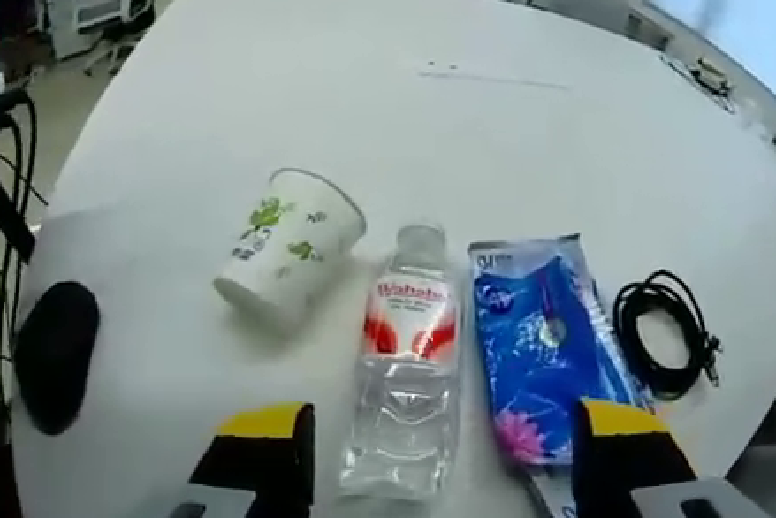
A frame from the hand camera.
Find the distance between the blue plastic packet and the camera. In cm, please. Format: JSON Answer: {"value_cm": 21.7}
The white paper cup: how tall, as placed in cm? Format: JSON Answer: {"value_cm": 6.2}
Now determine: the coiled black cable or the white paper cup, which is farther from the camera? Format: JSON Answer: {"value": "coiled black cable"}
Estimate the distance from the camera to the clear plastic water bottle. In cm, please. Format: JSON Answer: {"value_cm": 16.0}
